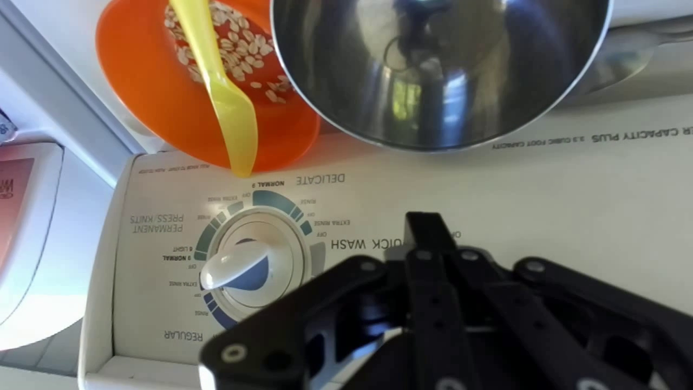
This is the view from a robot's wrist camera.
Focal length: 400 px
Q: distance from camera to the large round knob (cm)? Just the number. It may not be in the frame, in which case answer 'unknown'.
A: 21.7
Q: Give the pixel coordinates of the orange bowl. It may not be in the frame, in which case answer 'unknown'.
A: (145, 103)
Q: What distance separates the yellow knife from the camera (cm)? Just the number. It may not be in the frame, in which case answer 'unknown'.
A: 21.6
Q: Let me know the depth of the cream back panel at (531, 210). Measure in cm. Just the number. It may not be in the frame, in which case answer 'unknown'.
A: 20.0
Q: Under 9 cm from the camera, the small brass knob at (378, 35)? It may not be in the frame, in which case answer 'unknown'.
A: unknown
